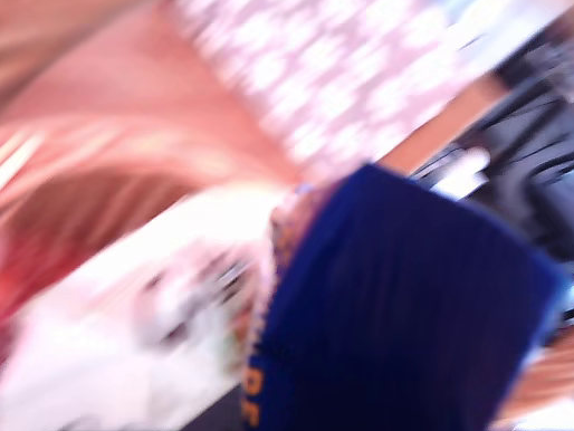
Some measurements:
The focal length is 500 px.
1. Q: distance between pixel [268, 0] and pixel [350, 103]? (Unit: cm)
13.2 cm
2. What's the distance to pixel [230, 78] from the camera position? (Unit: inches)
20.4 in
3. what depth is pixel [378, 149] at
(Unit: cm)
47.7 cm
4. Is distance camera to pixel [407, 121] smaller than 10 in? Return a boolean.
False
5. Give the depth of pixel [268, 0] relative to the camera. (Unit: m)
0.503 m
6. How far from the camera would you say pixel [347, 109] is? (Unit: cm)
48.3 cm
